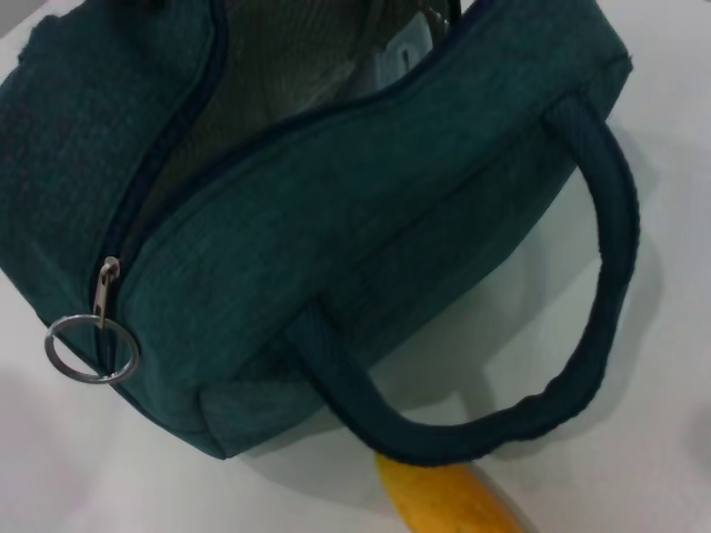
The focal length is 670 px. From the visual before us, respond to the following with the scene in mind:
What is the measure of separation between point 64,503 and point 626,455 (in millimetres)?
313

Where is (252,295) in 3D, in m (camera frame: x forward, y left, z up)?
(0.204, 0.033, -0.008)

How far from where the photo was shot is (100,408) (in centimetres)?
42.6

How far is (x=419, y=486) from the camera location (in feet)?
0.992

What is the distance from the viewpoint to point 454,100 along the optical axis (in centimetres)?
20.8

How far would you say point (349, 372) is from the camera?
8.35 inches

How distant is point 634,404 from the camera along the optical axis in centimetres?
31.7

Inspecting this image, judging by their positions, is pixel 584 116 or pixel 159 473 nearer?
pixel 584 116

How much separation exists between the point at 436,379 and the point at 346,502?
3.09 inches

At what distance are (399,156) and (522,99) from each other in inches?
1.74

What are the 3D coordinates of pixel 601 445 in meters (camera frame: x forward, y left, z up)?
(0.314, -0.110, -0.082)

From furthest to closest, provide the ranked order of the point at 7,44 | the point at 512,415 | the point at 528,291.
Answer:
the point at 7,44 > the point at 528,291 > the point at 512,415

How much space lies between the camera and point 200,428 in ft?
0.892

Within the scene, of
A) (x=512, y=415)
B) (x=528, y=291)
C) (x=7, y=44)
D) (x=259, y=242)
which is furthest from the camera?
(x=7, y=44)

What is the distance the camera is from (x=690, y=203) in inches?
14.21

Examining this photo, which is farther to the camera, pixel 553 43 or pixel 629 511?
pixel 629 511

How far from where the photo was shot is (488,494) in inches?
11.95

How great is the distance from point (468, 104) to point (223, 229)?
0.084 m

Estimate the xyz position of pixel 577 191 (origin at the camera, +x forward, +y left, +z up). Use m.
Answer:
(0.385, -0.122, 0.045)

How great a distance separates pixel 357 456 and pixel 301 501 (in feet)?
0.122

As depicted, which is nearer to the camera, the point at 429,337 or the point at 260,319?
the point at 260,319

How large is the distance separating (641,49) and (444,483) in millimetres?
297

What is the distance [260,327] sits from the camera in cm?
20.7
